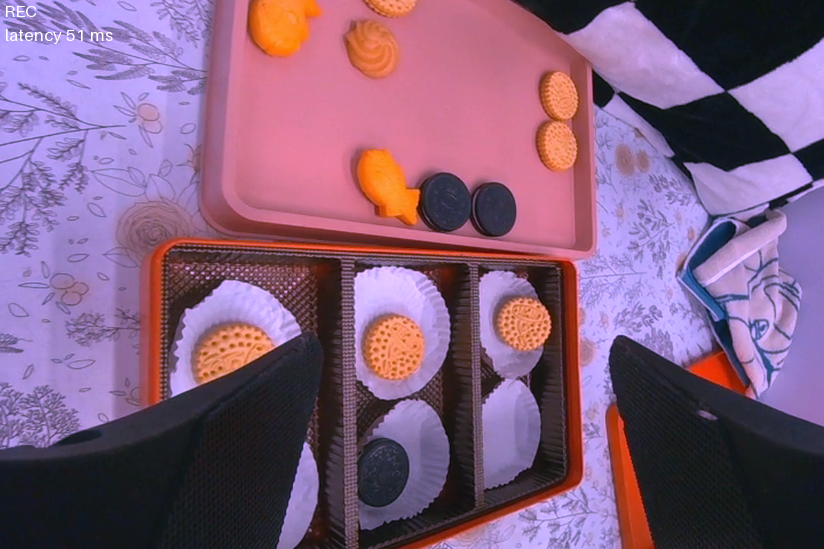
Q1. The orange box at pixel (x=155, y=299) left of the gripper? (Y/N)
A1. Y

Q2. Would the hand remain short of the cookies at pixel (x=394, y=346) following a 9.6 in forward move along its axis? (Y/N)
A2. N

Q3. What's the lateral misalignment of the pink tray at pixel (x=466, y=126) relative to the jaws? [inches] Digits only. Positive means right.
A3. -0.2

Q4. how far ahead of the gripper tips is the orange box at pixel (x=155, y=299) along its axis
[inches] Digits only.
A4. 2.6

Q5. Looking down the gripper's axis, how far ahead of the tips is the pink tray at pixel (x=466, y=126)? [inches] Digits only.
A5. 11.3

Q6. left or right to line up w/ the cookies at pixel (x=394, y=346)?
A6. left

